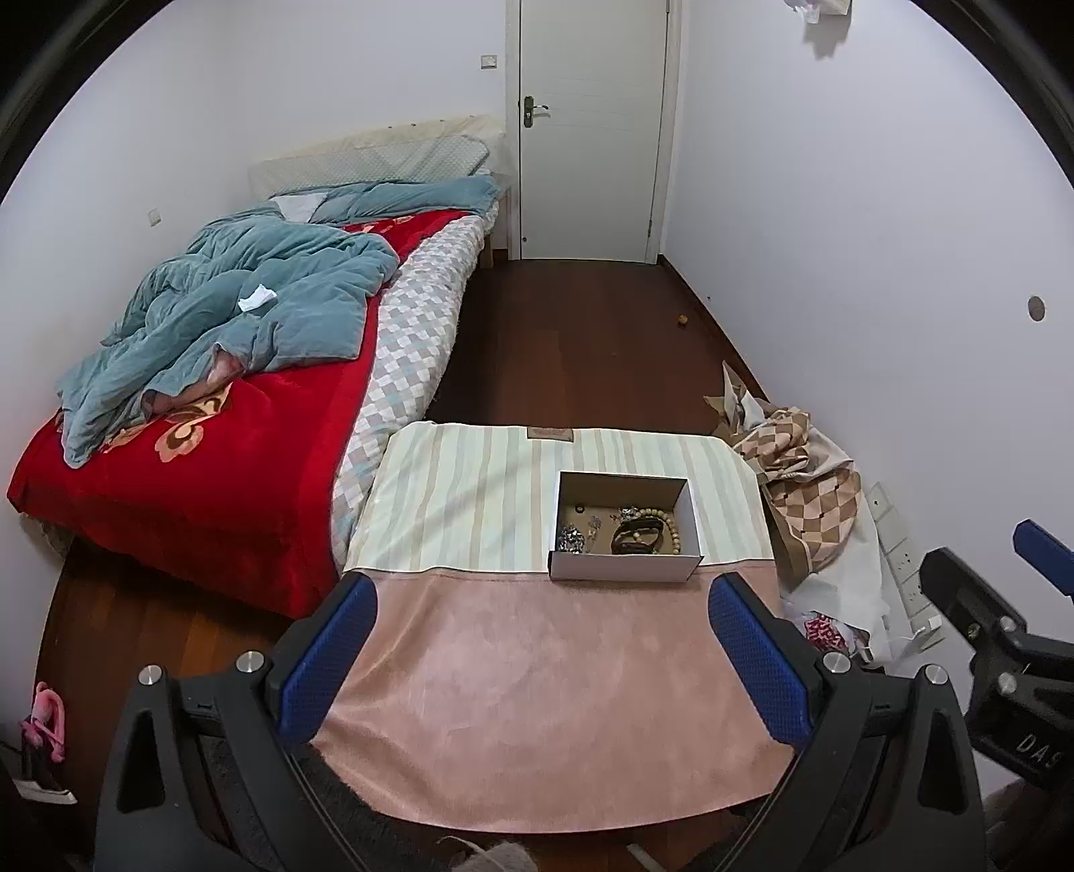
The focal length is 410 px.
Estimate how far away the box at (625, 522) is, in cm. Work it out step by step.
Physical span ≈ 14.0 cm
Edges: (624, 582), (627, 475)
Apparent span = sqrt((627 - 624)^2 + (582 - 475)^2) = 107 px
Distance = focal length * physical span / apparent span = 410 * 14.0 / 107 = 53.6 cm
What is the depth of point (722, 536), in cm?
54.0
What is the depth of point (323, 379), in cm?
68.4
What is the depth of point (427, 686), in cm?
39.4
